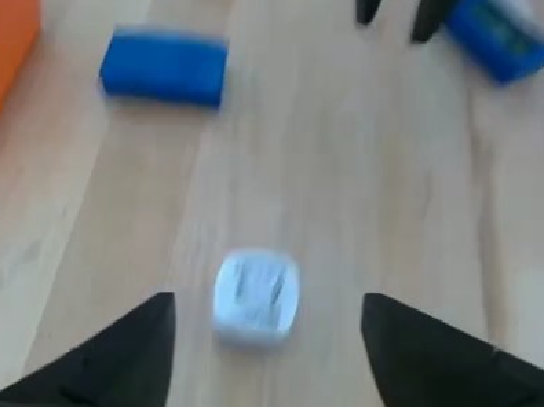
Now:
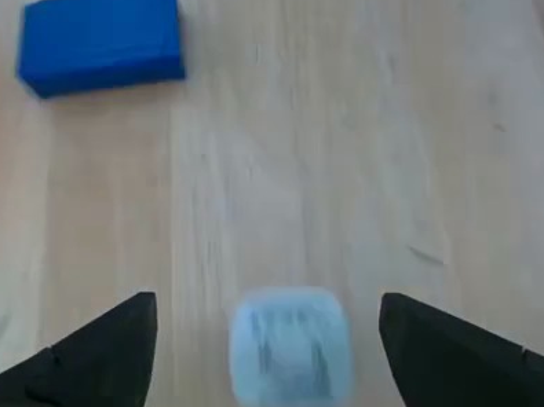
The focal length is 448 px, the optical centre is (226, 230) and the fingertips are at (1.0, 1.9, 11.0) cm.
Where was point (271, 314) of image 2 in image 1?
[249, 264]
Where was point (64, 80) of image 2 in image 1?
[132, 86]
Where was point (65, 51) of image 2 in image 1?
[139, 69]
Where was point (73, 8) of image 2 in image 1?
[153, 43]
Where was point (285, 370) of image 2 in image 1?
[251, 303]
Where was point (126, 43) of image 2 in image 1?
[184, 77]
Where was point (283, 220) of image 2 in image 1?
[265, 223]
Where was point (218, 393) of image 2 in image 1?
[192, 332]
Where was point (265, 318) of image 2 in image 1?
[244, 265]
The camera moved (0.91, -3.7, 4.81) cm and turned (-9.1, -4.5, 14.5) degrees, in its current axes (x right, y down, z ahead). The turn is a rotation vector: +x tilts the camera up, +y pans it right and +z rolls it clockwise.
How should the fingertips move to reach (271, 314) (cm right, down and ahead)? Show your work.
Match in image 1: (249, 264)
Lens distortion: small
Without the rotation = (249, 264) rotated by (9.1, 4.5, -14.5) degrees = (283, 182)
Disparity in y = 182 − 314 = -132 px
Pixels from centre = 182 − 230 = -48 px
Depth = (focal length × move down − pixels from centre × move ahead) / disparity = (448 × (-3.7) − (-48) × 4.81) / (-132) = (-1657.6 − (-230.88)) / (-132) = -1426.72 / (-132) = 10.8 cm
Right of the camera = (x − centre x) × depth / focal length = (271 − 226) × 10.8 / 448 = 1.1 cm
Down from the camera = (y − centre y) × depth / focal length = (314 − 230) × 10.8 / 448 = 2.0 cm
From the fingertips = (right, down, depth) − fingertips = (1.1, 2.0, 10.8) − (1.0, 1.9, 11.0) = (0.1, 0.1, -0.2) cm
Between the fingers? yes
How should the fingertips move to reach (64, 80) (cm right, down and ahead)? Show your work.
Match in image 1: (132, 86)
Lens distortion: small
Without the rotation = (132, 86) rotated by (9.1, 4.5, -14.5) degrees = (120, 32)
Disparity in x = 120 − 64 = 56 px
Pixels from centre = 120 − 226 = -106 px
Depth = (focal length × move right − pixels from centre × move ahead) / disparity = (448 × 0.91 − (-106) × 4.81) / 56 = (407.68 − (-509.86)) / 56 = 917.54 / 56 = 16.4 cm
Right of the camera = (x − centre x) × depth / focal length = (64 − 226) × 16.4 / 448 = -5.9 cm
Down from the camera = (y − centre y) × depth / focal length = (80 − 230) × 16.4 / 448 = -5.5 cm
From the fingertips = (right, down, depth) − fingertips = (-5.9, -5.5, 16.4) − (1.0, 1.9, 11.0) = (-6.9, -7.4, 5.4) cm
Between the fingers? no
